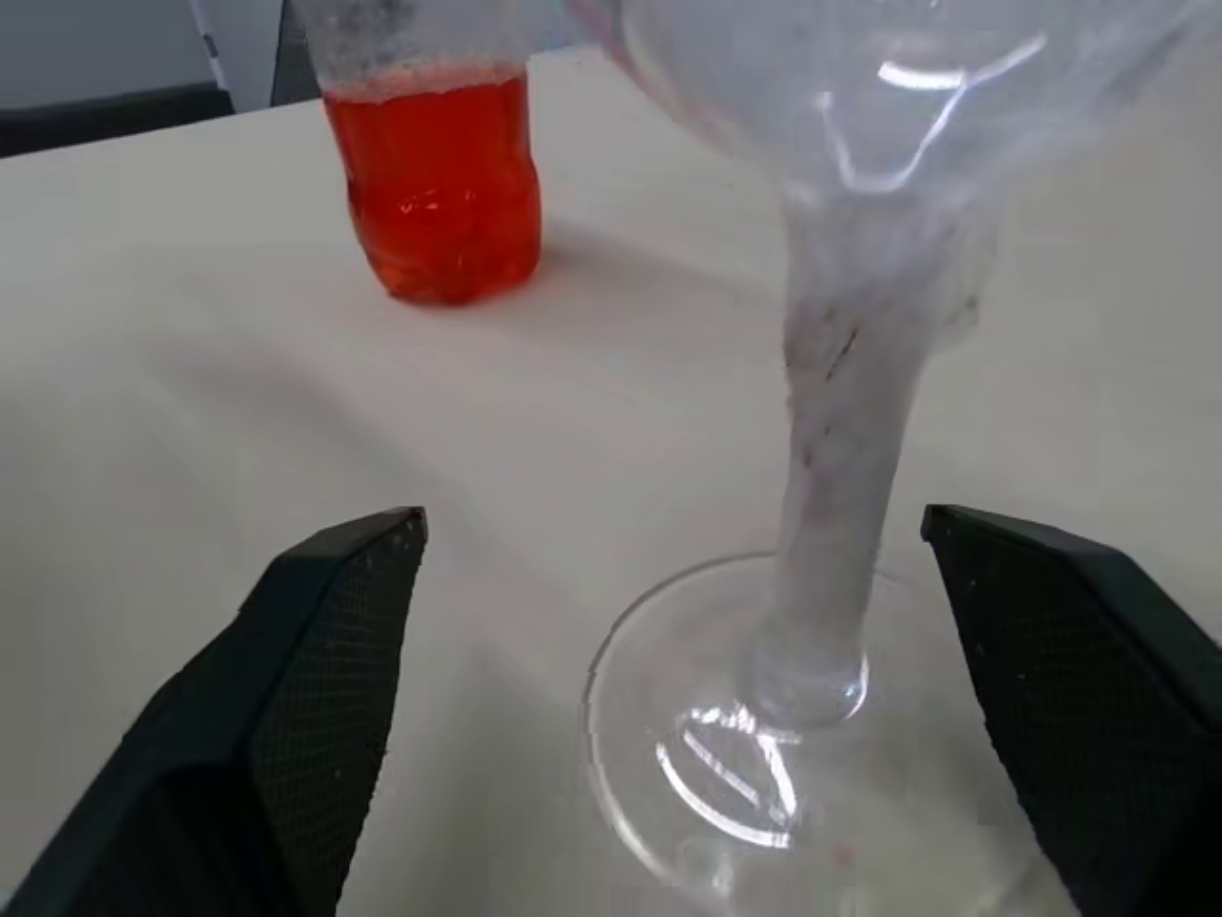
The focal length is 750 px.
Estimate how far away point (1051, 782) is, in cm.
7.4
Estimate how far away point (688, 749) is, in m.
0.12
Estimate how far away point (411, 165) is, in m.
0.23
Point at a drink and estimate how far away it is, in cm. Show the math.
Pixel: (434, 138)
Edges: (423, 68), (451, 303)
Apparent span = √((451 - 423)² + (303 - 68)²) = 237 px
Real span ≈ 7.2 cm
Distance = focal length · real span / apparent span = 750 · 7.2 / 237 = 22.8 cm
